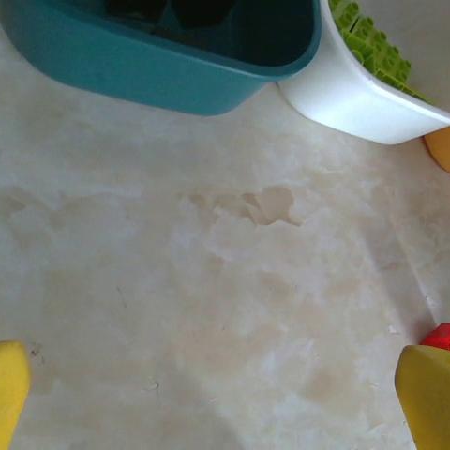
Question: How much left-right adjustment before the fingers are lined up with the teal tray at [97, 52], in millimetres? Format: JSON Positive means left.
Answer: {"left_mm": 48}

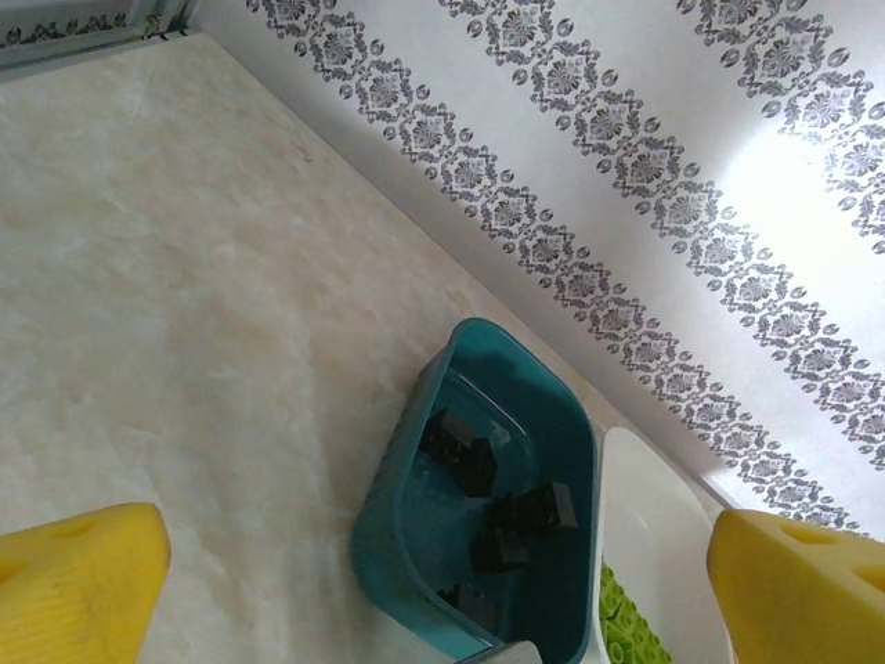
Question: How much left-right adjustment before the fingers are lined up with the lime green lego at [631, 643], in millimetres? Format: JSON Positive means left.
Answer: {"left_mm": -152}

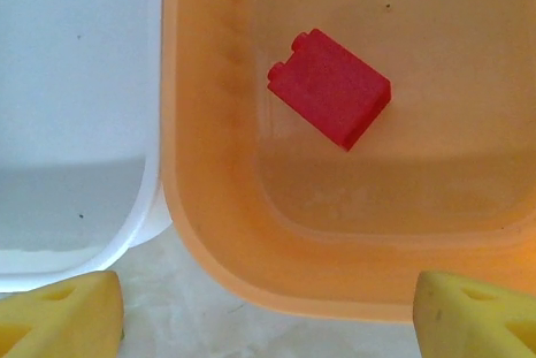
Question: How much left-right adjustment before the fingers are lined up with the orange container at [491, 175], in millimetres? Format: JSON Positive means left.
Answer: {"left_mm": -94}

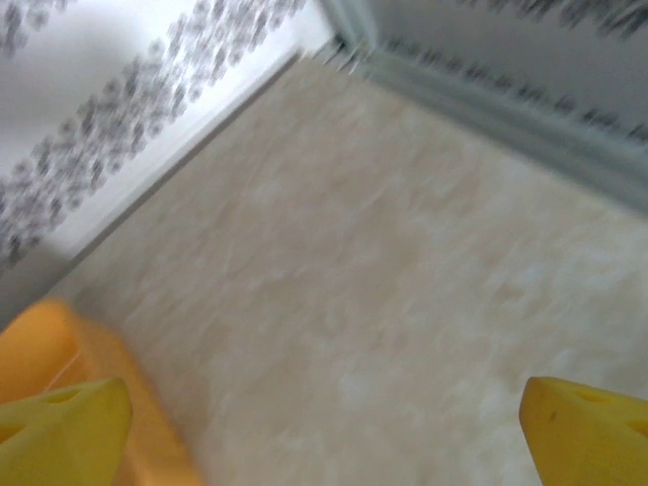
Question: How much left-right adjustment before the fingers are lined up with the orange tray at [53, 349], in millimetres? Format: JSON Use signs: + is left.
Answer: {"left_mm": 218}

